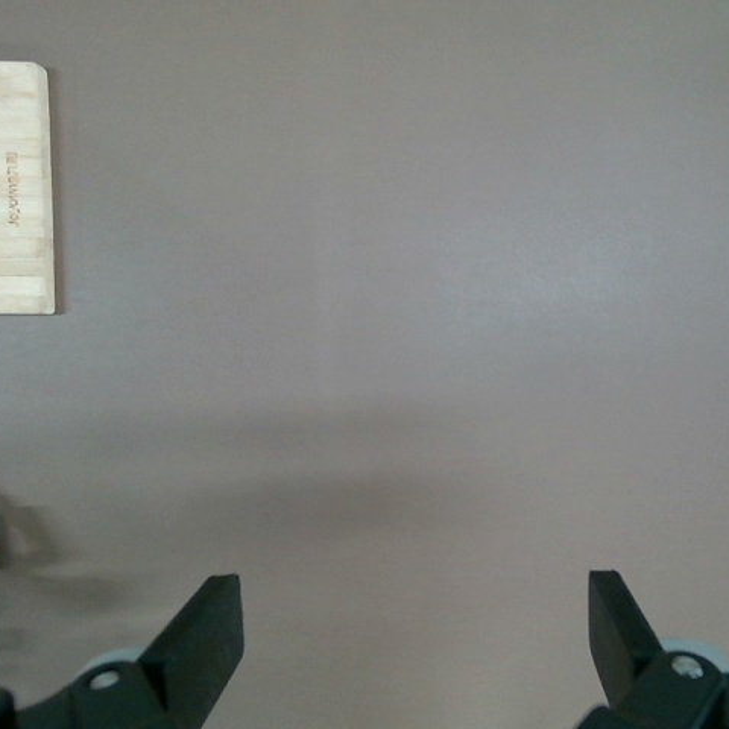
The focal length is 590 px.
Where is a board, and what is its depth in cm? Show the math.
Position in the image: (11, 277)
Edge pixels: (9, 63), (9, 313)
Span in pixels = 313 − 63 = 250 px
True span ≈ 23.9 cm
Distance from the camera = focal length × true span ÷ span in pixels = 590 × 23.9 ÷ 250 = 56.4 cm
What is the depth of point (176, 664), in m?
0.115
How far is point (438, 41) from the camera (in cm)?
57.5
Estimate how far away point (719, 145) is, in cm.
58.4
